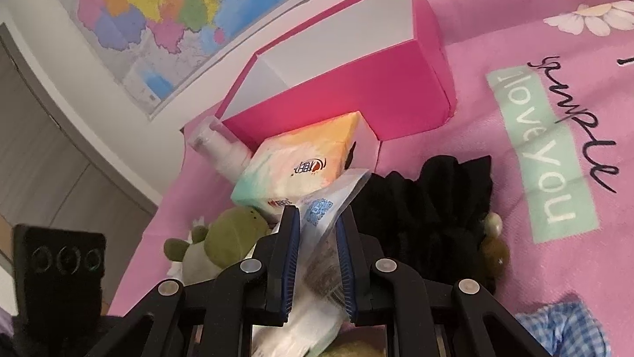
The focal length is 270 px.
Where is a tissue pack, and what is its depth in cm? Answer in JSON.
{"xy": [295, 163], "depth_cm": 22.5}
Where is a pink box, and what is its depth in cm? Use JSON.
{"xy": [372, 55], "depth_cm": 19.2}
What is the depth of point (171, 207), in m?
0.486
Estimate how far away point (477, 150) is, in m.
0.188
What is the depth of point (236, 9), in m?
0.424
